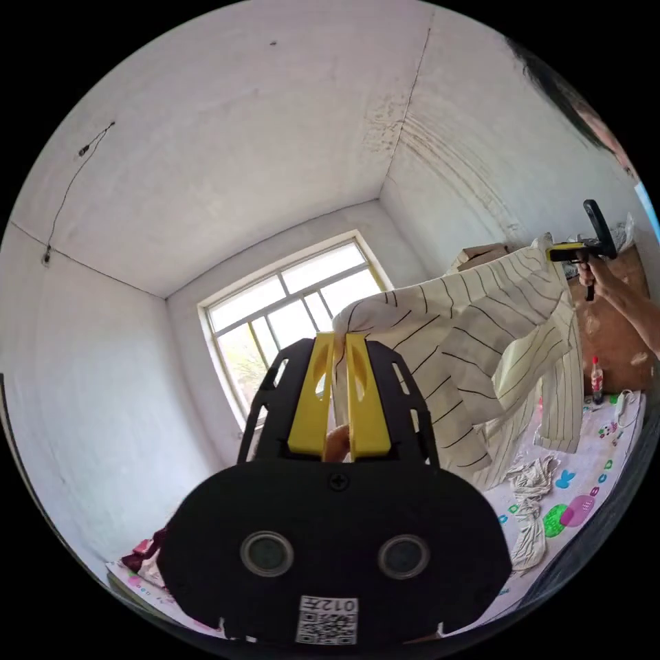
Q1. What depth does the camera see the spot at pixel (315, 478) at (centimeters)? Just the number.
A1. 4.6

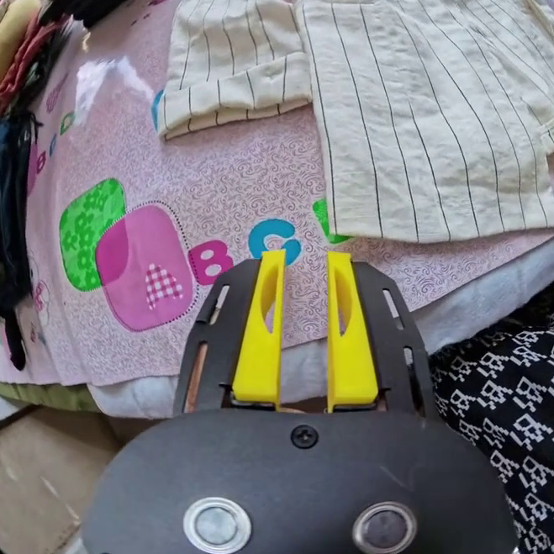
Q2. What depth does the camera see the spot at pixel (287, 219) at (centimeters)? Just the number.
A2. 18.3

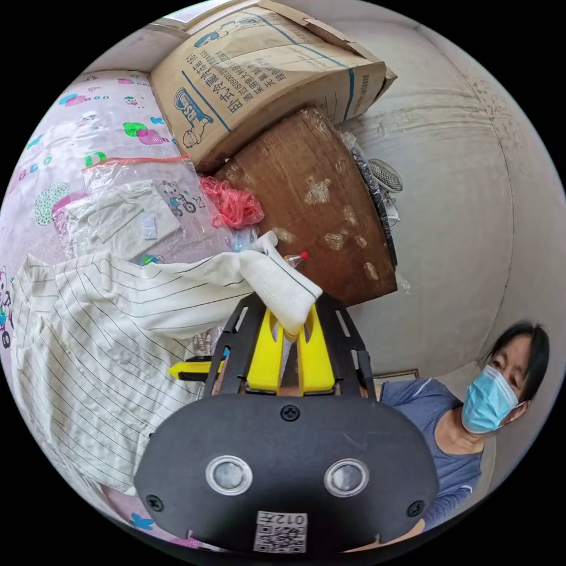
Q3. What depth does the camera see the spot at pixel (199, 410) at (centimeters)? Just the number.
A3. 4.4

